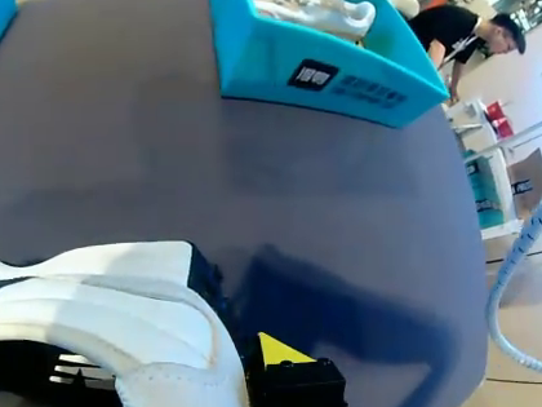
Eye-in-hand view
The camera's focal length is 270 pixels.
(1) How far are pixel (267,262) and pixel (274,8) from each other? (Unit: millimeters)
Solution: 397 mm.
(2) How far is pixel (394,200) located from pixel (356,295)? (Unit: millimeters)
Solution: 178 mm.
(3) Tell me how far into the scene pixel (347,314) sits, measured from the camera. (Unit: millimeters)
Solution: 331 mm.
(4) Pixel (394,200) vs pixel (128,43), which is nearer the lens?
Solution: Pixel (128,43).
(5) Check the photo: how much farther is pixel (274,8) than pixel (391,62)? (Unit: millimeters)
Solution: 53 mm.
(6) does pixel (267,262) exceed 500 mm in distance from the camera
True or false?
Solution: False.
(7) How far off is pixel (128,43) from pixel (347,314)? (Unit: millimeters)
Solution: 502 mm.
